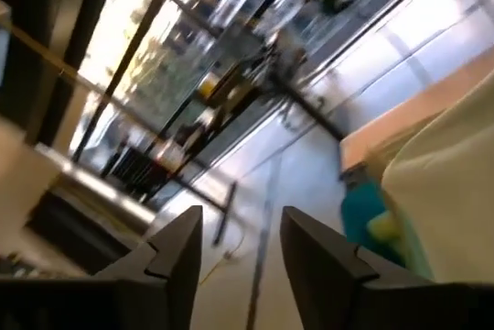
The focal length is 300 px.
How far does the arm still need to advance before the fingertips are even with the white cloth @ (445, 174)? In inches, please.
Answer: I'd say 3.3 in.
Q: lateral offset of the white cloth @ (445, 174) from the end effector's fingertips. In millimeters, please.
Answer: Should be 139 mm to the right.
